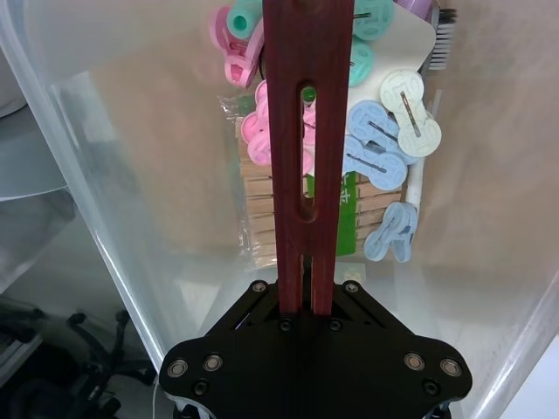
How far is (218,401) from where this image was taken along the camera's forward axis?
0.324ft

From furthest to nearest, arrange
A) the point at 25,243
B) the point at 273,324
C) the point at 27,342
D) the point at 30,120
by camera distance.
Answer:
the point at 27,342 > the point at 25,243 > the point at 30,120 > the point at 273,324

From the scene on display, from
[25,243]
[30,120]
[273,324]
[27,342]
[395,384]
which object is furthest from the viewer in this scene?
[27,342]

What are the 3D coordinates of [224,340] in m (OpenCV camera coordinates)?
(-0.018, 0.045, 0.119)

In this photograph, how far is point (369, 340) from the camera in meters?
0.117

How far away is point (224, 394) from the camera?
10.1cm

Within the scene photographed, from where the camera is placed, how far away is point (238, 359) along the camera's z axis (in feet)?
0.366

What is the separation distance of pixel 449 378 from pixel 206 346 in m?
0.078

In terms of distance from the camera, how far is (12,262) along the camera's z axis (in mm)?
834

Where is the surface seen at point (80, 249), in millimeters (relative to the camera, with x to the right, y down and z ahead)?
(-848, 170, 1464)

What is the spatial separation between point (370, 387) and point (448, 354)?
0.099 feet

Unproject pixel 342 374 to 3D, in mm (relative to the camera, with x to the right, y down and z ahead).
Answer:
(20, 51, 105)

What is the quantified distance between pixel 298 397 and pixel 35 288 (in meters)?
2.118

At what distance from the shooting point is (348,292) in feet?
0.470

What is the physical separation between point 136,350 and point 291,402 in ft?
6.573

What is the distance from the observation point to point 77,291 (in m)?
1.673

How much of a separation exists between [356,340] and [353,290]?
0.099 ft

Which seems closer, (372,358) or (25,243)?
(372,358)

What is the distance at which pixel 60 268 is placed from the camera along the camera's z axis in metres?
1.594

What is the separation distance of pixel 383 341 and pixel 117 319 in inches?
72.83

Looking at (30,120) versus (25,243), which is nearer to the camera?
(30,120)

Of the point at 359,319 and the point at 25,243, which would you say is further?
the point at 25,243

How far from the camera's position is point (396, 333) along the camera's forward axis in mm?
119
